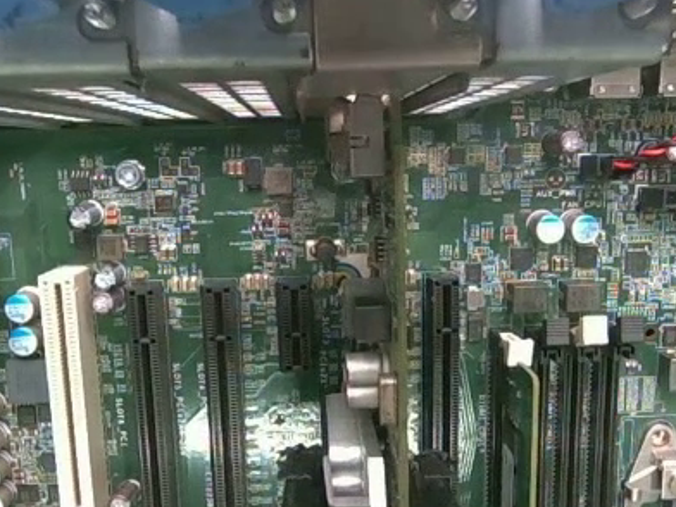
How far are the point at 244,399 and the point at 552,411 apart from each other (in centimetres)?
9.0

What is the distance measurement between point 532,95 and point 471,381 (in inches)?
3.26

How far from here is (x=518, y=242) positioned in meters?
0.193

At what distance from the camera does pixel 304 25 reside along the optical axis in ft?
0.255

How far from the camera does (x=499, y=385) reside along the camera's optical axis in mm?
191

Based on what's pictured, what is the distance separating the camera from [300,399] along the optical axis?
196 millimetres

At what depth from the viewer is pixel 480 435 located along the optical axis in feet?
0.654

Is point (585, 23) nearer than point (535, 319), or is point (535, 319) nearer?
point (585, 23)

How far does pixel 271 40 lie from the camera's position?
7.8 cm

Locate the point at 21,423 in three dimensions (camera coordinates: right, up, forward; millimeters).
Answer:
(-91, -49, 193)

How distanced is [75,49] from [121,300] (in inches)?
4.74

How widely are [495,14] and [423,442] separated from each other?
0.144 m

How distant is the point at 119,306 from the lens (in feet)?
0.615

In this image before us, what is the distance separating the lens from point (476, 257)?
19.3 centimetres

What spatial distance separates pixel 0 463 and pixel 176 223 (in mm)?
86

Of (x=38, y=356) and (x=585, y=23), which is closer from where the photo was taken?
(x=585, y=23)

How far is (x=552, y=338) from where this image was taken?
177 mm

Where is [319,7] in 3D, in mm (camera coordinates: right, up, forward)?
(-2, 28, 77)

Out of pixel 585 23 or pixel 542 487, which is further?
pixel 542 487

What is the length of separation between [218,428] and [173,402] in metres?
0.015

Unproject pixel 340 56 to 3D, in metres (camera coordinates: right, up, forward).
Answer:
(0.000, 0.023, 0.079)
